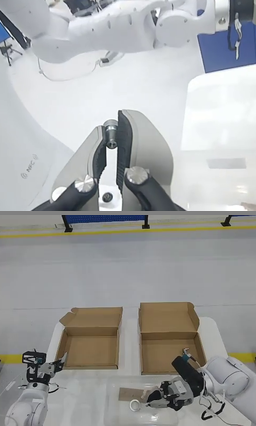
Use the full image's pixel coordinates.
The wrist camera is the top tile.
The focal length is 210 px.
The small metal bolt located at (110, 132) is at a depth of 0.12 meters.
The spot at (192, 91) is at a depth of 0.64 meters.
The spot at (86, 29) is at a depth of 0.45 meters.
